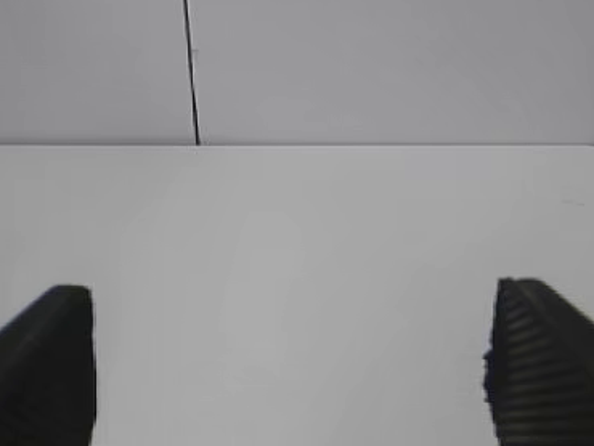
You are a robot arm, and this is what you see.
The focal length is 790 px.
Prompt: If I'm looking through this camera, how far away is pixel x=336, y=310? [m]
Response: 0.565m

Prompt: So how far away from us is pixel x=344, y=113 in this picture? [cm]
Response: 71.6cm

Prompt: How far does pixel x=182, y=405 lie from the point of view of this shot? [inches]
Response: 19.7in

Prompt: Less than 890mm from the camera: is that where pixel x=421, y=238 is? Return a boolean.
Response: true

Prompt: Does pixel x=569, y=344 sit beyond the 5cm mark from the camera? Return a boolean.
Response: true

